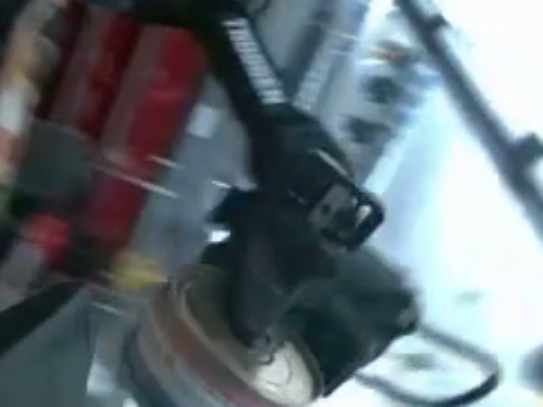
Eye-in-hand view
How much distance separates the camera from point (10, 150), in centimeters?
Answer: 343.6 centimeters
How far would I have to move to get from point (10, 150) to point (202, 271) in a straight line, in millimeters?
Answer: 3290 millimeters
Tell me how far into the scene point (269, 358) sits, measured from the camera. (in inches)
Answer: 14.3 inches
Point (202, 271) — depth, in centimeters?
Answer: 38.3 centimeters
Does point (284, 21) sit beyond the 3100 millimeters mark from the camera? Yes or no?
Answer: yes
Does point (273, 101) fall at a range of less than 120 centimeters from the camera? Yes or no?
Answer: yes
